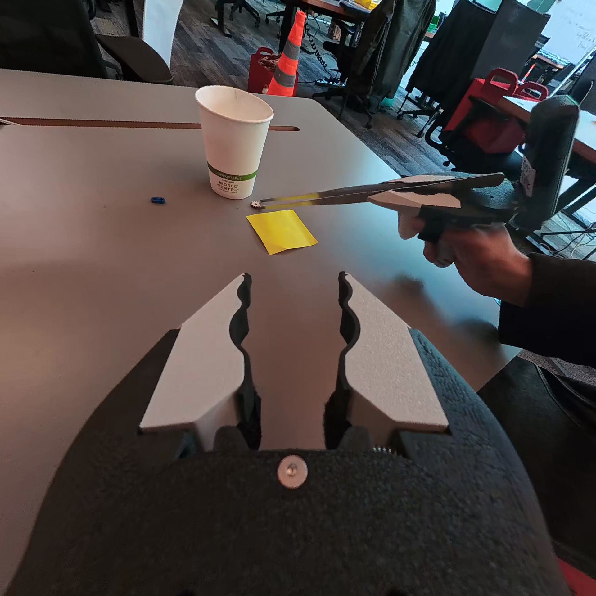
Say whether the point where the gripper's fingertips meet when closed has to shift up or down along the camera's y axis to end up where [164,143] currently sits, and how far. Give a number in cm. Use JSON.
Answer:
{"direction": "up", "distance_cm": 23.5}

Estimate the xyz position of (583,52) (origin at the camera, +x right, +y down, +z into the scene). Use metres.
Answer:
(4.091, -3.517, 3.584)

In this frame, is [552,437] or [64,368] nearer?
[64,368]

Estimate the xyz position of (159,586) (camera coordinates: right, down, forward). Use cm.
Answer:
(-2.1, 4.3, 3.7)

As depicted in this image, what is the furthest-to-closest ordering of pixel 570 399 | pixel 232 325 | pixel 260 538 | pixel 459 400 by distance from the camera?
pixel 570 399, pixel 232 325, pixel 459 400, pixel 260 538

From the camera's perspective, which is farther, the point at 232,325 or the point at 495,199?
the point at 495,199

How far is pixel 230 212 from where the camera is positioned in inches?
13.85

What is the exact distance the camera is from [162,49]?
169.3 cm

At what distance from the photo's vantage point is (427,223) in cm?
29.7

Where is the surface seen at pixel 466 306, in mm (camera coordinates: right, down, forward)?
(246, 12, 366)

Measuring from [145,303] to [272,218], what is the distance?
204mm

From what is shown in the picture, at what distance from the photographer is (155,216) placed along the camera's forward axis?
1.027ft

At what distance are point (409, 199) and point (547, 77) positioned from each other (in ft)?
20.73

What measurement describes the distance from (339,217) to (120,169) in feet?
1.05

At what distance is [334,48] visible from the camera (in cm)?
225.2

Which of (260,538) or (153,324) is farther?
(153,324)

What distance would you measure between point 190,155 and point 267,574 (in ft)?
1.59

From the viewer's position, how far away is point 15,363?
193 mm

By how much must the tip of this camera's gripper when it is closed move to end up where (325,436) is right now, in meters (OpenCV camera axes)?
(0.024, 0.136, 0.067)

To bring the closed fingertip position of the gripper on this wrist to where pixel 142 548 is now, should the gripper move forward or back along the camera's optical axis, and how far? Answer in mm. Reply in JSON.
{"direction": "back", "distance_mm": 112}

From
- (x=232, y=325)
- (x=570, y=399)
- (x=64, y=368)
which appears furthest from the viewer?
(x=570, y=399)

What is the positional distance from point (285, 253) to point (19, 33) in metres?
0.84

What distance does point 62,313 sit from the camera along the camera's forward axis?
0.728 ft

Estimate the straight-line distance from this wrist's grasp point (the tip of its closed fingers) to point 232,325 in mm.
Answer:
68

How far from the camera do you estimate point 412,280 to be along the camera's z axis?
36.8 centimetres

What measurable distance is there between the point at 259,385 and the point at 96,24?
3.82 m

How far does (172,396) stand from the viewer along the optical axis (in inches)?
2.68
